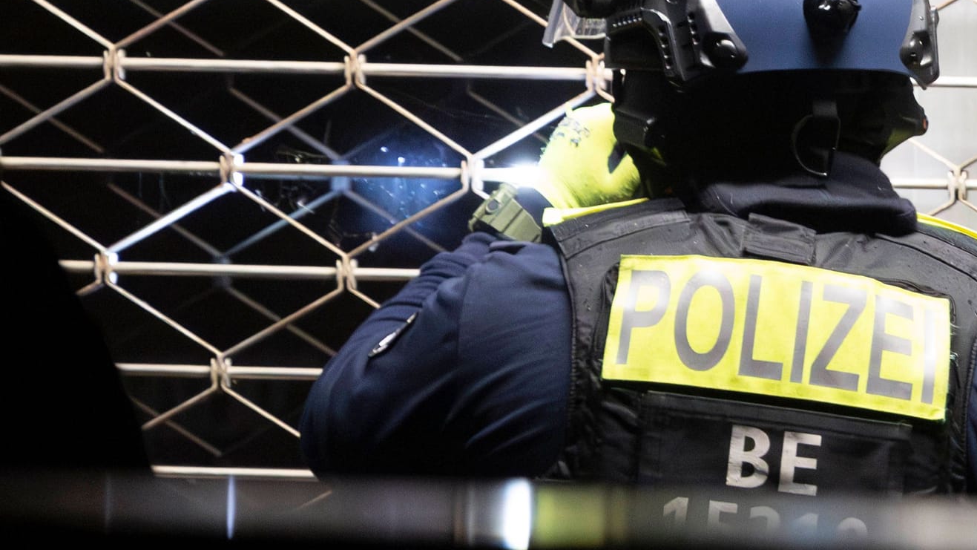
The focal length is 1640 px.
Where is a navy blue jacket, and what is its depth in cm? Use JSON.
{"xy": [521, 370], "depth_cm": 133.9}
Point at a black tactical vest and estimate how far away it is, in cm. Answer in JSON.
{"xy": [769, 350], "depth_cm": 130.1}
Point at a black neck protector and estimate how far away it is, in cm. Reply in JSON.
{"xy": [814, 197], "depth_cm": 137.5}
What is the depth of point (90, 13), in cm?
183.4
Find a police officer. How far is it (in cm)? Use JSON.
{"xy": [751, 260], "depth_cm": 133.1}
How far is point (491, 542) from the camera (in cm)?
63.9
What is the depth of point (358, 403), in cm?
137.7
